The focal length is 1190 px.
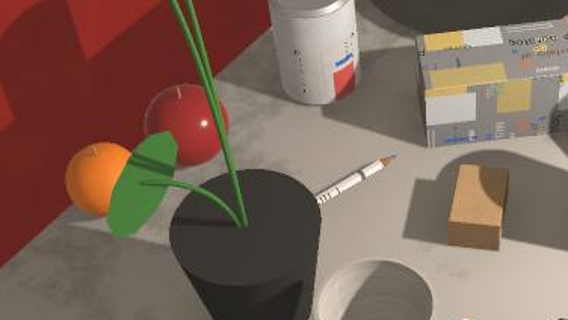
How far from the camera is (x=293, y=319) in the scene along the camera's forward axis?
89.0 cm

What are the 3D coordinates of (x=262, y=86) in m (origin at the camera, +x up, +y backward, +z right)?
(0.068, -1.112, -0.020)

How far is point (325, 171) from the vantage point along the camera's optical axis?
1.029m

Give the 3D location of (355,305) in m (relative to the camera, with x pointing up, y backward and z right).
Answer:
(-0.105, -0.849, 0.051)

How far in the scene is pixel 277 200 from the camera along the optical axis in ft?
2.876

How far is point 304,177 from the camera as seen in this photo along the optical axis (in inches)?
40.41

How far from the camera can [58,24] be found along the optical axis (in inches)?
53.84

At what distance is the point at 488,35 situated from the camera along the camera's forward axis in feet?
3.349

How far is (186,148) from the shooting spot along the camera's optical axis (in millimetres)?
1009

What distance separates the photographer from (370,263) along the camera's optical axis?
2.713 feet

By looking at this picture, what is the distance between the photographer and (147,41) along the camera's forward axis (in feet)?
4.931

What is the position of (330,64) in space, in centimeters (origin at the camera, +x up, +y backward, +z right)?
(8.4, -104.7, 4.1)
